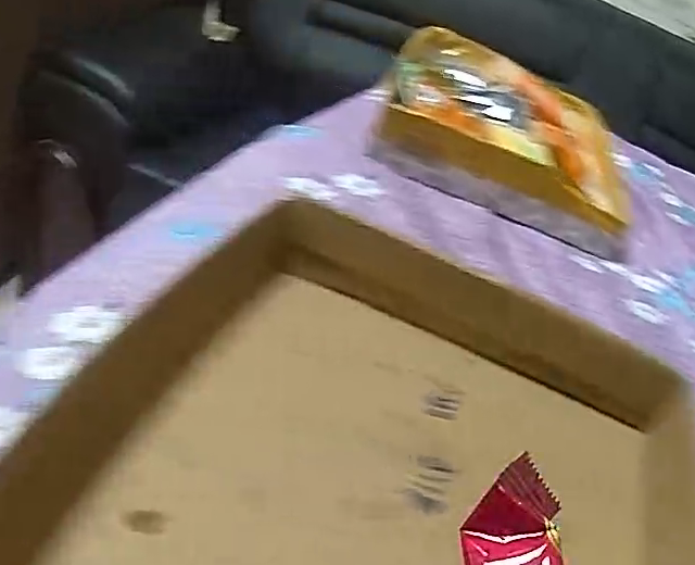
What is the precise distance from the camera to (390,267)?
0.300 meters

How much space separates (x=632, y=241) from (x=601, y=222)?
6.1 centimetres

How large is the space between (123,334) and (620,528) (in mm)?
196

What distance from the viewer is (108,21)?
1297 millimetres

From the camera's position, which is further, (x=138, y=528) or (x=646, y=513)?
(x=646, y=513)

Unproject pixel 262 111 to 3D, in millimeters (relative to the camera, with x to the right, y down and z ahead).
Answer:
(-200, -383, 1456)

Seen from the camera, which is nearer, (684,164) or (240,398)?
(240,398)

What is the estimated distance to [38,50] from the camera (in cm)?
116.6

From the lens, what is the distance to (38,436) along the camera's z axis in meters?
0.172

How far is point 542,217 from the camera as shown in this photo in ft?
1.397

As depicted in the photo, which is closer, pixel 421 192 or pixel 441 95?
pixel 421 192

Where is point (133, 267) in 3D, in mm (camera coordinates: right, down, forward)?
(-95, -10, 288)

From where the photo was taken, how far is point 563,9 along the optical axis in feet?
4.564

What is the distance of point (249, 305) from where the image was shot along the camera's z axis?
289mm

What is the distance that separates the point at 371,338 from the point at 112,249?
128mm

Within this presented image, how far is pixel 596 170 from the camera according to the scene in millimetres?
515

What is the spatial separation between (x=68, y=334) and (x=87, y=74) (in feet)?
3.536
